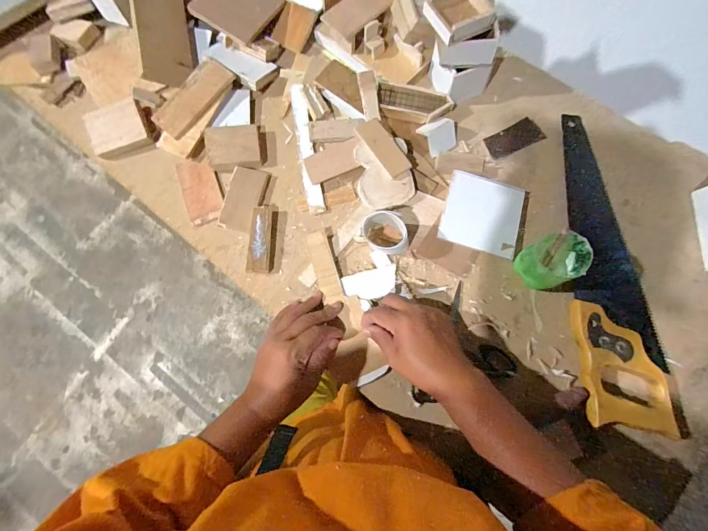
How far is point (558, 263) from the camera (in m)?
0.378
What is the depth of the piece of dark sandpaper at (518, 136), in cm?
49.1
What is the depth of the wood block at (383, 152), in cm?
44.9
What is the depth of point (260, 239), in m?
0.446
